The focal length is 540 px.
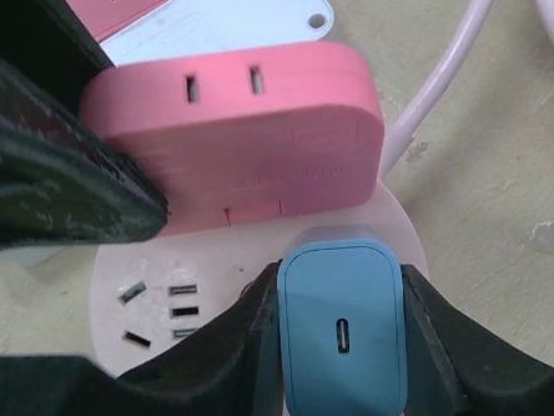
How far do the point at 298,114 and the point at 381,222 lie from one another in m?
0.06

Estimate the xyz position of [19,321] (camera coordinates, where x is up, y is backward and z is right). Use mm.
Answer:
(-44, -227, -99)

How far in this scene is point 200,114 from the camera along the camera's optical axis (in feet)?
0.35

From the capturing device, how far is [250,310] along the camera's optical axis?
0.11 m

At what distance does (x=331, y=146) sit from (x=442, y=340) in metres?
0.05

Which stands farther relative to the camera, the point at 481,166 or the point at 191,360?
the point at 481,166

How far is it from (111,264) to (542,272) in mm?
142

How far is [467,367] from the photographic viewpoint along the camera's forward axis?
0.07m

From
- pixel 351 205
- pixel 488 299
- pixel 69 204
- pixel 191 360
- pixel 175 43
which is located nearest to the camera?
pixel 191 360

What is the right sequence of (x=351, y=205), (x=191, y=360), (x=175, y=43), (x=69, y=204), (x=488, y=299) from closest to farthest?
(x=191, y=360)
(x=69, y=204)
(x=351, y=205)
(x=488, y=299)
(x=175, y=43)

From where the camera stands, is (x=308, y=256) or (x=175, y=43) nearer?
(x=308, y=256)

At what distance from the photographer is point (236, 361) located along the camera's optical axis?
0.08 metres

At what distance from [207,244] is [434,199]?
0.09 metres

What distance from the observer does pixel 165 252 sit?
0.16 m

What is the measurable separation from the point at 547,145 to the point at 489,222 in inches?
1.48

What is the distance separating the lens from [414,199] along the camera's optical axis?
0.20m

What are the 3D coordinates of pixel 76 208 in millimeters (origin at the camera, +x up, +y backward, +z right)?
(0, -108, -37)

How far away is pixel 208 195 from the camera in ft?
0.43

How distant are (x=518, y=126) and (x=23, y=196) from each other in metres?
0.17

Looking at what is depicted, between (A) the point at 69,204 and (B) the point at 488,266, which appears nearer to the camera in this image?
(A) the point at 69,204

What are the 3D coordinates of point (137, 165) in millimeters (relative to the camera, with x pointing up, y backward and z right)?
(9, -115, -28)

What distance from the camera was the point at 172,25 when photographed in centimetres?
20.8

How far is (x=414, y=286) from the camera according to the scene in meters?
0.12
